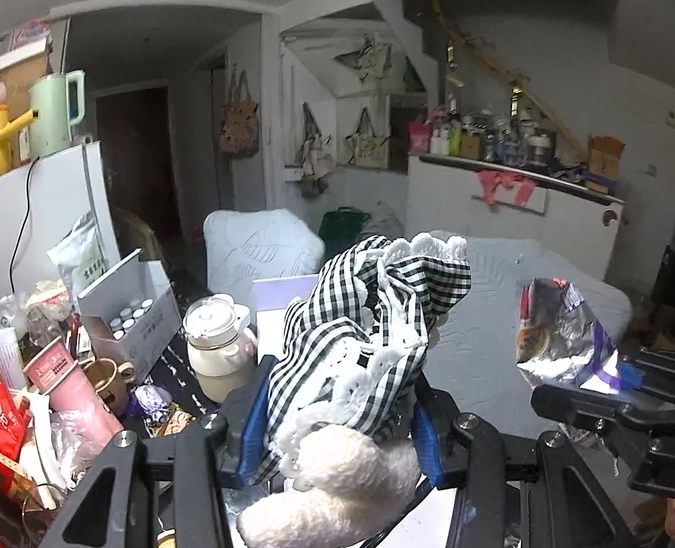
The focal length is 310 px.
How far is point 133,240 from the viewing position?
0.965 meters

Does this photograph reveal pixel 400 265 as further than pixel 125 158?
No

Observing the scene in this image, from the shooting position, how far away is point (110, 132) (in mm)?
2451

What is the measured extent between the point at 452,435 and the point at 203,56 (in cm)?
317.4

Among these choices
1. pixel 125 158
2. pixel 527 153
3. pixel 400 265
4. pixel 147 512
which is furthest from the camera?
pixel 125 158

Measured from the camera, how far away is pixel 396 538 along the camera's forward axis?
237 millimetres

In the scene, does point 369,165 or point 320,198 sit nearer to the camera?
point 320,198

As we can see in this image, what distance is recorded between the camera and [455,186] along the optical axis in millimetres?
1454

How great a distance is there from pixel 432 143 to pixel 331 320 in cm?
167.6

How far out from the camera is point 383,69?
7.033 feet

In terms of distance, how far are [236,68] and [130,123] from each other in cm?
180.2

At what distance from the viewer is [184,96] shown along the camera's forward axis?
105.49 inches

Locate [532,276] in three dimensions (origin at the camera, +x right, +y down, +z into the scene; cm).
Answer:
(37.1, 0.3, 49.3)

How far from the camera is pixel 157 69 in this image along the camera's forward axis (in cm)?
223.5

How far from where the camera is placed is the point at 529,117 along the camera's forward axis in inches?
51.35

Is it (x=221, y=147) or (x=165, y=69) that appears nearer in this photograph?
(x=221, y=147)

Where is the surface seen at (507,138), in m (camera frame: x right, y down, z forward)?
(0.945, -0.762, 1.378)

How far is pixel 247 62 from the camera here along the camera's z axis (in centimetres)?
166.7

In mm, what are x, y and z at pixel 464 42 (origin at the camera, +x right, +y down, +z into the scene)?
(786, -1442, 1355)

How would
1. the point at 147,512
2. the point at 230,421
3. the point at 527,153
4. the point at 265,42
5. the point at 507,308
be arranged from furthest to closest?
1. the point at 265,42
2. the point at 527,153
3. the point at 507,308
4. the point at 230,421
5. the point at 147,512

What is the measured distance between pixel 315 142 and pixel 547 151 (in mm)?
1457

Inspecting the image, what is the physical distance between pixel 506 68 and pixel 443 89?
0.455 metres

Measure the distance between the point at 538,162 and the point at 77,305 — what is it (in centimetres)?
184.0
